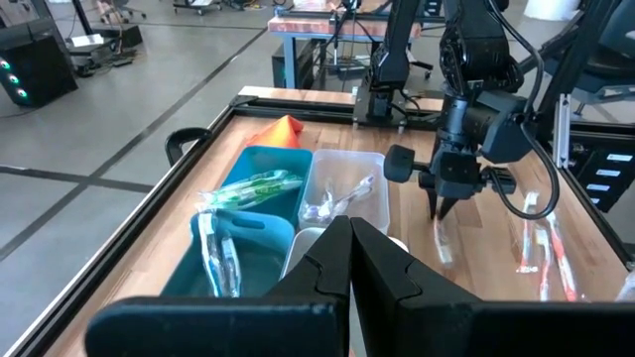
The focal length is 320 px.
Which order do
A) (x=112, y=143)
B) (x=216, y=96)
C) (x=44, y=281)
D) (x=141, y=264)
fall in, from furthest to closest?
(x=216, y=96)
(x=112, y=143)
(x=44, y=281)
(x=141, y=264)

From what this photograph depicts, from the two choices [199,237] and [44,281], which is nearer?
[199,237]

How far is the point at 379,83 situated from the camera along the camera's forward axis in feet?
2.31

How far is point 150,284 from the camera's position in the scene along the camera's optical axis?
0.43 metres

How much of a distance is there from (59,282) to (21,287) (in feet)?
0.49

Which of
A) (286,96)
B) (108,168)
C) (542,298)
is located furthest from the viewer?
(108,168)

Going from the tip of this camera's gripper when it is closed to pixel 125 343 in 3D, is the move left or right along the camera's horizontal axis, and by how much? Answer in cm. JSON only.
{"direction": "left", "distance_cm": 3.2}

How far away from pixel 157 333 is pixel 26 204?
2.42 metres

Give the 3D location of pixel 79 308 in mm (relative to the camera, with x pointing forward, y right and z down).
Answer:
(402, -303, 162)

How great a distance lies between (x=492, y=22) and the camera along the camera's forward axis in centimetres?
39.7

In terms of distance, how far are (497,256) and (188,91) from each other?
311.5cm

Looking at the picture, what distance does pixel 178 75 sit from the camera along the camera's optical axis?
333.7 centimetres

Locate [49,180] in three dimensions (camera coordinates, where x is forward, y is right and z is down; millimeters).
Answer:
(1976, -1682, -1)

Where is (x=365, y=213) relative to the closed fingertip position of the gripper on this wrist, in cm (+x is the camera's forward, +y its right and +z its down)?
(42.6, 6.7, 3.5)

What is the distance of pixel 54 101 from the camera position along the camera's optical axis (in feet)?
9.40

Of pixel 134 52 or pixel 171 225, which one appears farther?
pixel 134 52

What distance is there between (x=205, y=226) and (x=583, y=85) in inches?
82.30

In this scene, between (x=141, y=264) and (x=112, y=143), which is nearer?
(x=141, y=264)

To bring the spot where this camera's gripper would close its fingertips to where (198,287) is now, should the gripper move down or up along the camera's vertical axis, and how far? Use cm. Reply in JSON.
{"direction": "down", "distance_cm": 12.1}

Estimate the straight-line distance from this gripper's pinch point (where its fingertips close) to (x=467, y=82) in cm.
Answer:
35.9

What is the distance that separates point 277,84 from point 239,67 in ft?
4.37

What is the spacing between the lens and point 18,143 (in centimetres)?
232.2

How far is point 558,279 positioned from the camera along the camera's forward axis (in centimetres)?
43.3

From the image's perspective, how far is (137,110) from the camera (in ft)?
8.98

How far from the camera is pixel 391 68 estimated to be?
2.206 feet

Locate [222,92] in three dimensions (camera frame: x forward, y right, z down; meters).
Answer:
(2.994, -0.903, -0.826)

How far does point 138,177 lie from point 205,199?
1.85 m
